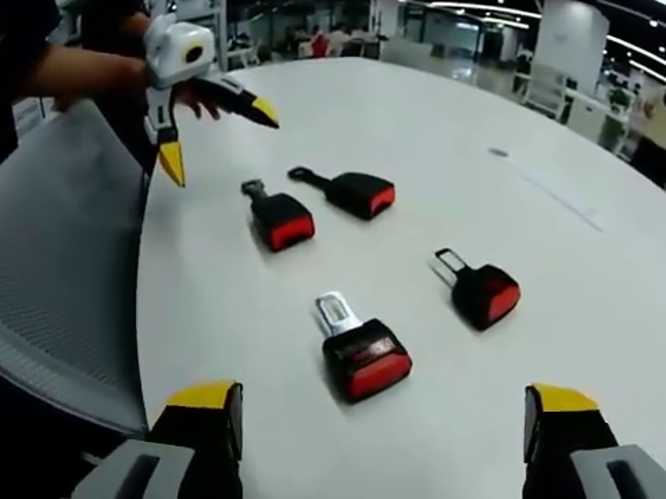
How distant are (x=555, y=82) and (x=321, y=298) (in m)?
3.543

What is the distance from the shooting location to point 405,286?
0.854 ft

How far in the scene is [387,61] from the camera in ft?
5.480

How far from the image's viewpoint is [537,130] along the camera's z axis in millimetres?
650

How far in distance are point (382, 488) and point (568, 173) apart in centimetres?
63.0

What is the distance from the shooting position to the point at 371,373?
175 mm

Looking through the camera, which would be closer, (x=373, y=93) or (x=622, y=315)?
(x=622, y=315)

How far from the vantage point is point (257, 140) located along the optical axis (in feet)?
1.744

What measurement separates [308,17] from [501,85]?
433.7cm

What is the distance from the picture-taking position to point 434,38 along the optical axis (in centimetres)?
482.5

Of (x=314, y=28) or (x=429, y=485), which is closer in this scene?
(x=429, y=485)

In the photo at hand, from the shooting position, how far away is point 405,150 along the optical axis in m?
0.481

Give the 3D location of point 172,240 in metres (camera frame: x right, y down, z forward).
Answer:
(-0.196, -0.010, 0.320)

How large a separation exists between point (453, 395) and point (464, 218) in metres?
0.225

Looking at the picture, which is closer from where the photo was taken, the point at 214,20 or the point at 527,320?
the point at 527,320

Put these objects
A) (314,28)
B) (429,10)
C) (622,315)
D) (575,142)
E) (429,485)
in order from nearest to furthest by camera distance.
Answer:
1. (429,485)
2. (622,315)
3. (575,142)
4. (429,10)
5. (314,28)

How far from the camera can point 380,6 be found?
468.6 cm

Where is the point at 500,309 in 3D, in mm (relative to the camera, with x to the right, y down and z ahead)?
(136, 51, 210)

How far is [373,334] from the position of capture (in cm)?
19.4

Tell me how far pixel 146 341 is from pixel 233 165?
1.051 ft

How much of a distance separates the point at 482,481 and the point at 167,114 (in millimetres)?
433

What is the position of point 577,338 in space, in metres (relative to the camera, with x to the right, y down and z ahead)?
(0.226, 0.087, 0.196)

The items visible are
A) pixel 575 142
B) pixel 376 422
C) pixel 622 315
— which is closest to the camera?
pixel 376 422
